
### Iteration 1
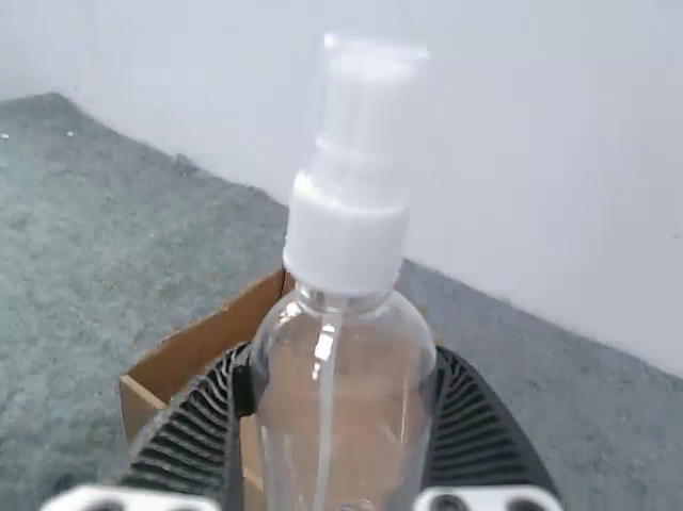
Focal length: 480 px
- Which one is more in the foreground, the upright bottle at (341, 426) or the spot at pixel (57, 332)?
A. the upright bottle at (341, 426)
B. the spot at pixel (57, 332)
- A

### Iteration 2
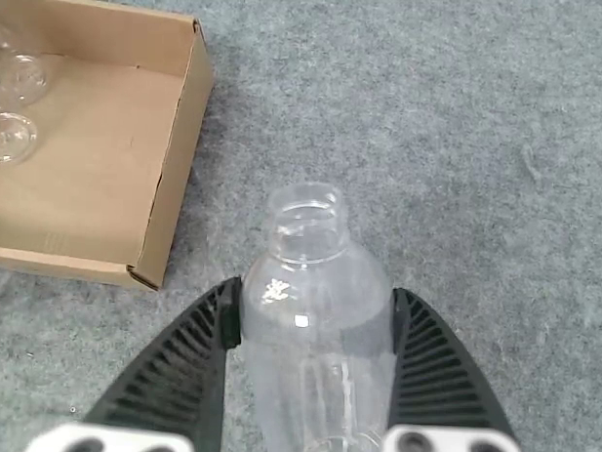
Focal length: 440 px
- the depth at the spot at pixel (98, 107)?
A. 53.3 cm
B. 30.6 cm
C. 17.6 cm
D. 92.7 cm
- B
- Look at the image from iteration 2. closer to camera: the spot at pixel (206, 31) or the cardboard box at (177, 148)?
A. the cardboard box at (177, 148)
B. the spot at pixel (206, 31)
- A
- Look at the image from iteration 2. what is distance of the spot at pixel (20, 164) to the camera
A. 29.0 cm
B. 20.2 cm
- A
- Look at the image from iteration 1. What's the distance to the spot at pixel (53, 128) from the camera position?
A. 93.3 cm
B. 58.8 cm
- B
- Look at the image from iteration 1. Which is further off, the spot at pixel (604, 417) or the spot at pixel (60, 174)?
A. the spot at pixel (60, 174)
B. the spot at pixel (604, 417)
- A
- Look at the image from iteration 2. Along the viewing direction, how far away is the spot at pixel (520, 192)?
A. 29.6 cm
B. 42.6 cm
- A
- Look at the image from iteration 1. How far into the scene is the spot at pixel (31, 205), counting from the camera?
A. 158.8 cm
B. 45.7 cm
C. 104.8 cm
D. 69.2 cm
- B
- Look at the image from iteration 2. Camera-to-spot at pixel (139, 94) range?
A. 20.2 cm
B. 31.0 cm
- B
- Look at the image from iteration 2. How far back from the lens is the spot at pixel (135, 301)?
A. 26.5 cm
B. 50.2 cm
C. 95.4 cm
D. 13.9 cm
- A
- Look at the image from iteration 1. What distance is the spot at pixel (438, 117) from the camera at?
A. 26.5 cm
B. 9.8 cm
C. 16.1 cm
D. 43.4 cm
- D
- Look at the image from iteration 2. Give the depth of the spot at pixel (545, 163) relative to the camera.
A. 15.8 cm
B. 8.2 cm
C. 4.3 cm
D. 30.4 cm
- D
